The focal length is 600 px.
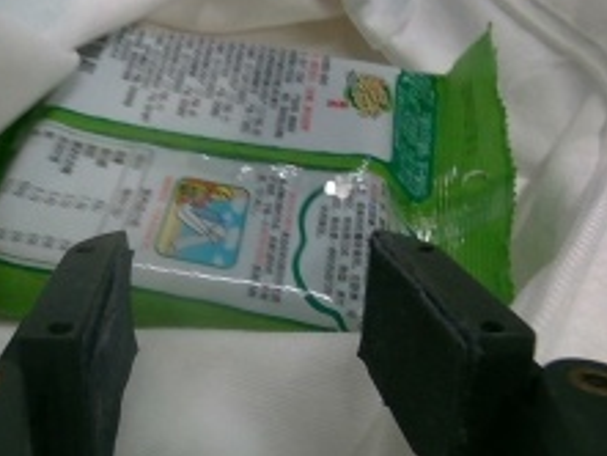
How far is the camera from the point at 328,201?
0.521ft

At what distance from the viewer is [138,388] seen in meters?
0.113

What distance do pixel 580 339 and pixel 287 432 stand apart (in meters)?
0.060

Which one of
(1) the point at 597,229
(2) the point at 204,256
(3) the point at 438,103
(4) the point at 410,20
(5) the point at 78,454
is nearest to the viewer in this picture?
(5) the point at 78,454

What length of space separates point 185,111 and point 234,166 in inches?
0.95

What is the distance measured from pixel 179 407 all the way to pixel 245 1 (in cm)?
15.5

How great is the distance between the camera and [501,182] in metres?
0.164

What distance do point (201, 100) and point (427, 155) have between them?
2.67 inches

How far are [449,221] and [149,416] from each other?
97mm

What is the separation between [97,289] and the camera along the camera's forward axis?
0.270 ft

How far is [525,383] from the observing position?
78 mm

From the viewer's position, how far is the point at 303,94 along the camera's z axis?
0.589 feet

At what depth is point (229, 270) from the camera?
0.141 meters

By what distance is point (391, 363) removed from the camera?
0.096 m

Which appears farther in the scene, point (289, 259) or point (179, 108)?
point (179, 108)

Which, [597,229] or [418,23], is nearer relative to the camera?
[597,229]

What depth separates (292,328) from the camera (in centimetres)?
14.2

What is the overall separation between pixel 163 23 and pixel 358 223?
0.107m

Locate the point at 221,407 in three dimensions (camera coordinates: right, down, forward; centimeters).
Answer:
(-1.8, 3.9, 12.9)

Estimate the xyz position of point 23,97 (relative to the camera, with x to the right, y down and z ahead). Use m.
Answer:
(-0.074, -0.035, 0.149)

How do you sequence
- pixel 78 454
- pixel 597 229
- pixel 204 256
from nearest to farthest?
pixel 78 454 < pixel 204 256 < pixel 597 229

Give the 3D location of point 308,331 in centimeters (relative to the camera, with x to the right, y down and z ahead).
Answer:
(0.1, 2.4, 14.2)

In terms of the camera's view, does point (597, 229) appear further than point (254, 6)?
No
